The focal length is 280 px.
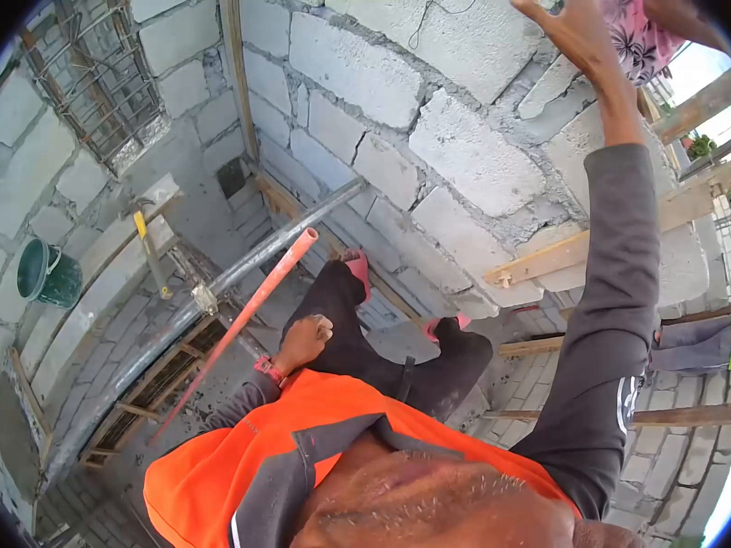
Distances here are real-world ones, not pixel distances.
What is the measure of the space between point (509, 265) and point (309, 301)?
531 millimetres

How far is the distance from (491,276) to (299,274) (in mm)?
2013

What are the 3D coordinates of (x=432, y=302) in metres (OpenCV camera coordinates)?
(0.282, 0.121, 1.164)

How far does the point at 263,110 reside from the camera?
34.75 inches

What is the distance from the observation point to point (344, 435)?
0.682ft

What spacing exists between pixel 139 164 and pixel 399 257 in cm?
103.9

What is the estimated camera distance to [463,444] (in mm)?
240

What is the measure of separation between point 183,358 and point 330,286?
1.928m

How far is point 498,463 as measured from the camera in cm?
18.7

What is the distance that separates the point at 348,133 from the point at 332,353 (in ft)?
1.885

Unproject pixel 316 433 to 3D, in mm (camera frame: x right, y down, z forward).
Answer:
(-38, 122, 189)

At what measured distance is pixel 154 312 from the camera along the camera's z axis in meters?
1.573

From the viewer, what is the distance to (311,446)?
0.572 feet

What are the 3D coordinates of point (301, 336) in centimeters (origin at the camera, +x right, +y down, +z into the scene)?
(-12.5, 12.0, 52.5)

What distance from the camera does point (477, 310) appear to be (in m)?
0.908

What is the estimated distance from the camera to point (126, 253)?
58.7 cm

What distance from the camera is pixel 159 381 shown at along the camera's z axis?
1786mm
